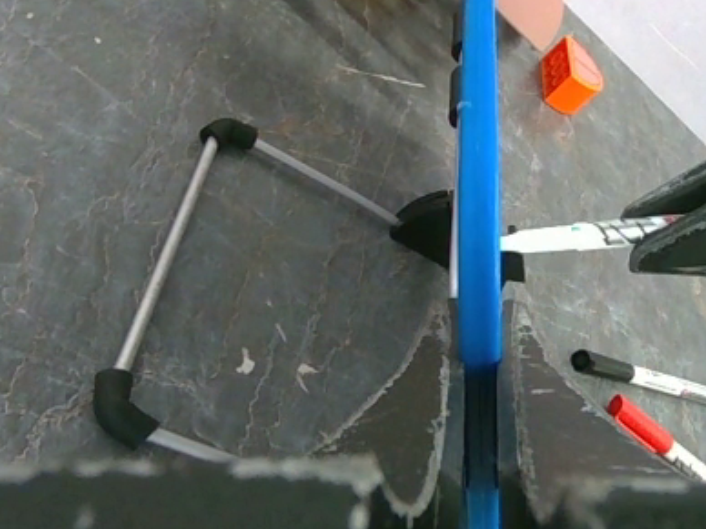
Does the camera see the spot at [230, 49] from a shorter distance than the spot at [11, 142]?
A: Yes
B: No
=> B
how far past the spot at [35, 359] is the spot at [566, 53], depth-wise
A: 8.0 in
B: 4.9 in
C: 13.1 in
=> C
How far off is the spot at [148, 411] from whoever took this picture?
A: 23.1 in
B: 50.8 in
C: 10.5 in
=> C
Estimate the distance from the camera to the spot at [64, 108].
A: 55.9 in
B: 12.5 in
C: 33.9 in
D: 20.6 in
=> B
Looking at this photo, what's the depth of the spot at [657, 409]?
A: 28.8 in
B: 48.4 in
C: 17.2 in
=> C
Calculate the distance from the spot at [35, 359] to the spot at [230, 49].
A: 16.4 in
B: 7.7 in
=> B
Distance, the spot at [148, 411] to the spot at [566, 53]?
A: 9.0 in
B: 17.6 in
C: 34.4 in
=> B
